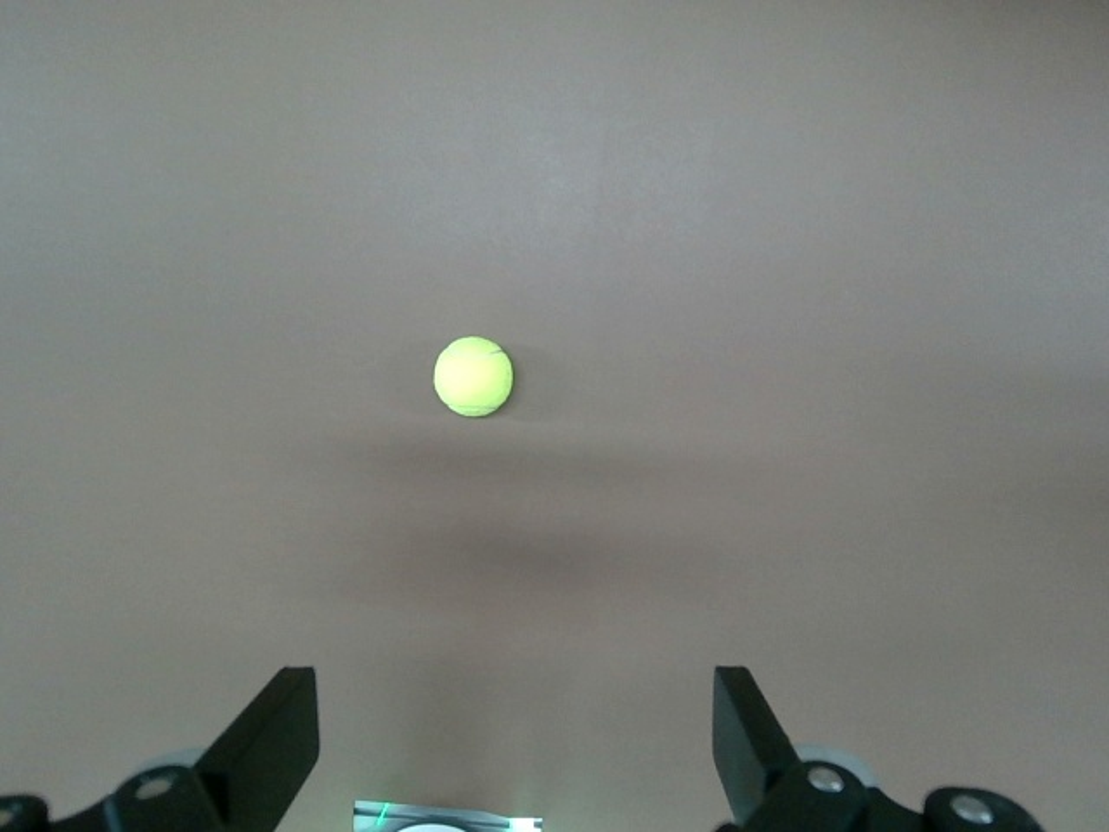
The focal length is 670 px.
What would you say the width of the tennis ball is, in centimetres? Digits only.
6.4
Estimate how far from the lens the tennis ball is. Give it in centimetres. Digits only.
54.5
